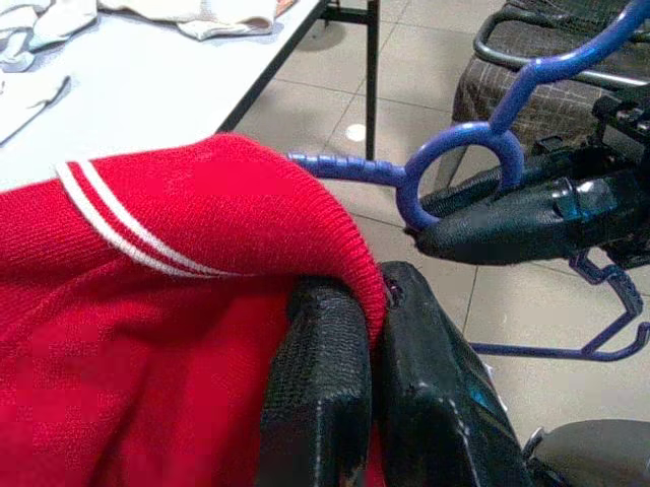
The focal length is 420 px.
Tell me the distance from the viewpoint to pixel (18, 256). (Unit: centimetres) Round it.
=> That's 8 centimetres.
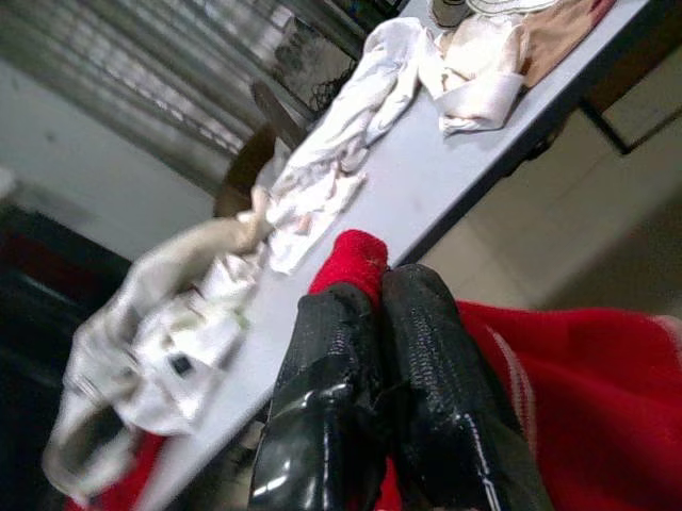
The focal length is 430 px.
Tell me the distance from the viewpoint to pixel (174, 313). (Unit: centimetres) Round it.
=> That's 67 centimetres.
